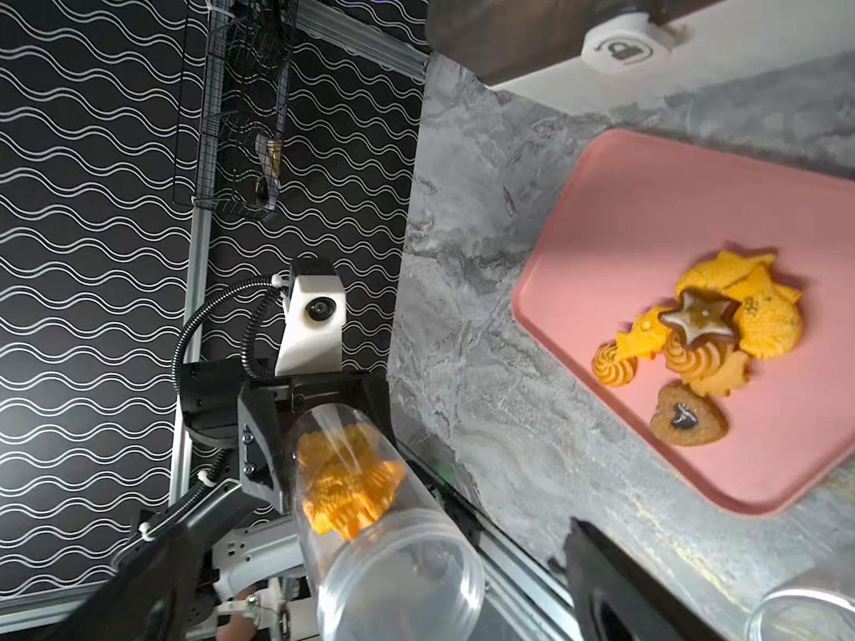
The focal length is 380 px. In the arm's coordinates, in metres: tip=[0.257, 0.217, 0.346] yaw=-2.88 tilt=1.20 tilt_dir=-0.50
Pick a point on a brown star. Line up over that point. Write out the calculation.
Brown star: at (699, 320)
Spot straight below the gripper: (835, 476)
Offset right in the picture ≈ -0.042 m
Offset up in the picture ≈ 0.103 m
Picture right, in the arm's axes = (cos(yaw), sin(yaw)) = (cos(-2.88), sin(-2.88)) = (-0.966, -0.259)
Picture up, in the arm's axes = (-sin(yaw), cos(yaw)) = (0.259, -0.966)
Move = offset right · picture right + offset up · picture up = -0.042 · (-0.966, -0.259) + 0.103 · (0.259, -0.966) = (0.067, -0.089) m
New position = tip + move = (0.257, 0.217) + (0.067, -0.089) = (0.324, 0.128) m
Length of the move = √(0.067² + (-0.089)²) = 0.111 m
Already lined up (within 0.02 m)? 0.111 ≥ 0.02, so no
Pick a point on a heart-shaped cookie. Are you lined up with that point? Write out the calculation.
Heart-shaped cookie: at (687, 421)
Spot straight below the gripper: (835, 476)
Offset right in the picture ≈ -0.073 m
Offset up in the picture ≈ 0.034 m
Picture right, in the arm's axes = (cos(yaw), sin(yaw)) = (cos(-2.88), sin(-2.88)) = (-0.966, -0.259)
Picture up, in the arm's axes = (-sin(yaw), cos(yaw)) = (0.259, -0.966)
Move = offset right · picture right + offset up · picture up = -0.073 · (-0.966, -0.259) + 0.034 · (0.259, -0.966) = (0.079, -0.014) m
New position = tip + move = (0.257, 0.217) + (0.079, -0.014) = (0.336, 0.203) m
Length of the move = √(0.079² + (-0.014)²) = 0.080 m
Lined up (within 0.02 m)? 0.080 ≥ 0.02, so no
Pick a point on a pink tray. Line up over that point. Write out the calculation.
Pink tray: at (661, 203)
Spot straight below the gripper: (835, 476)
Offset right in the picture ≈ -0.068 m
Offset up in the picture ≈ 0.219 m
Picture right, in the arm's axes = (cos(yaw), sin(yaw)) = (cos(-2.88), sin(-2.88)) = (-0.966, -0.259)
Picture up, in the arm's axes = (-sin(yaw), cos(yaw)) = (0.259, -0.966)
Move = offset right · picture right + offset up · picture up = -0.068 · (-0.966, -0.259) + 0.219 · (0.259, -0.966) = (0.122, -0.194) m
New position = tip + move = (0.257, 0.217) + (0.122, -0.194) = (0.379, 0.023) m
Length of the move = √(0.122² + (-0.194)²) = 0.229 m
Already lined up (within 0.02 m)? 0.229 ≥ 0.02, so no
